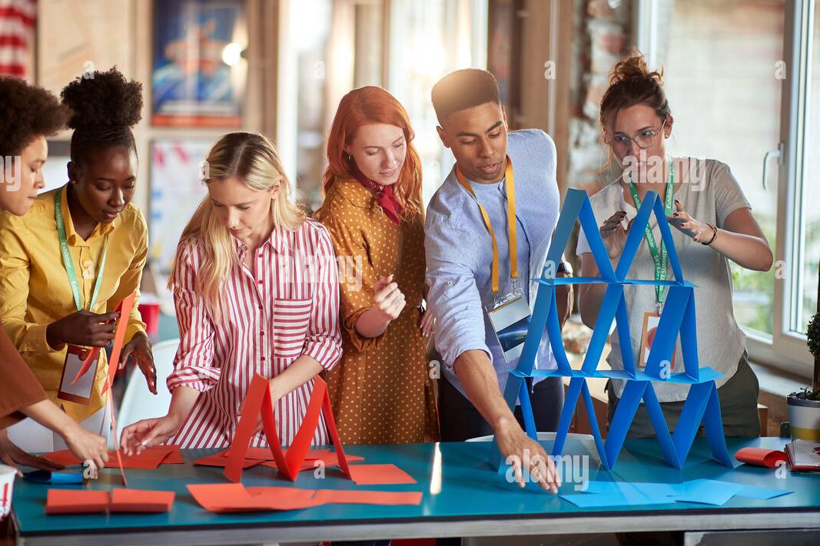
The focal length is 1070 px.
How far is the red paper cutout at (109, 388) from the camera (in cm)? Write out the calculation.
Edge pixels: (133, 293), (123, 485)
Physical span ≈ 36.7 cm
Span in pixels = √((133 - 123)² + (485 - 293)²) = 192 px
Distance = focal length × physical span / span in pixels = 1070 × 36.7 / 192 = 204.5 cm
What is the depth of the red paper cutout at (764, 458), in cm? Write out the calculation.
Edge pixels: (734, 455), (786, 460)
Physical span ≈ 11.2 cm
Span in pixels = √((786 - 734)² + (460 - 455)²) = 52 px
Distance = focal length × physical span / span in pixels = 1070 × 11.2 / 52 = 230.5 cm
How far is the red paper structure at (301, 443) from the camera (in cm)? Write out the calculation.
Edge pixels: (224, 468), (349, 467)
Physical span ≈ 24.9 cm
Span in pixels = √((349 - 224)² + (468 - 467)²) = 125 px
Distance = focal length × physical span / span in pixels = 1070 × 24.9 / 125 = 213.1 cm
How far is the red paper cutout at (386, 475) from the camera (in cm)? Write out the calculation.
Edge pixels: (349, 477), (412, 477)
Physical span ≈ 12.7 cm
Span in pixels = 412 - 349 = 63 px
Distance = focal length × physical span / span in pixels = 1070 × 12.7 / 63 = 215.7 cm
